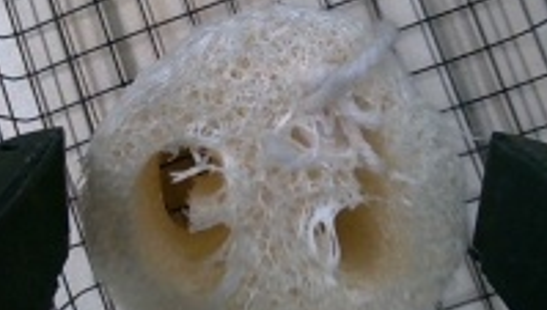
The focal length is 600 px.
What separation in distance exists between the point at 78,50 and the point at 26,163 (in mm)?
99

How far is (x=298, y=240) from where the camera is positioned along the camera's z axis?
9.5 cm

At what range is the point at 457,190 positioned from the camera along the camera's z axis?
99mm

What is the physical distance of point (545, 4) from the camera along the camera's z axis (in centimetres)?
17.6

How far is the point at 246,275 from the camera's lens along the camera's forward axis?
0.316 ft

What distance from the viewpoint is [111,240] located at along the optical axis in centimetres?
9.6

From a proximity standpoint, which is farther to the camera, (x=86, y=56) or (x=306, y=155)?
(x=86, y=56)

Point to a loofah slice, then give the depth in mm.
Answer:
(278, 185), 93 mm

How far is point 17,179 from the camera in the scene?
0.078 metres

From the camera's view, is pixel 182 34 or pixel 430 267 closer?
pixel 430 267

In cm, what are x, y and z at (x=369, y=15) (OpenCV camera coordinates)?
(2.8, -4.1, 17.5)

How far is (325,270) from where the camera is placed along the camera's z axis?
97 mm

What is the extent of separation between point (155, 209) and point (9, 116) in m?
0.095

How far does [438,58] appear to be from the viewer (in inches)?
6.93

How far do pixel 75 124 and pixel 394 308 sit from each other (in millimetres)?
112

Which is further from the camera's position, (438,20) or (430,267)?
(438,20)

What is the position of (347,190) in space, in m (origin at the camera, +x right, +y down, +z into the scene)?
(0.011, 0.005, 0.095)

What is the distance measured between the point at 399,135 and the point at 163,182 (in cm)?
3.9
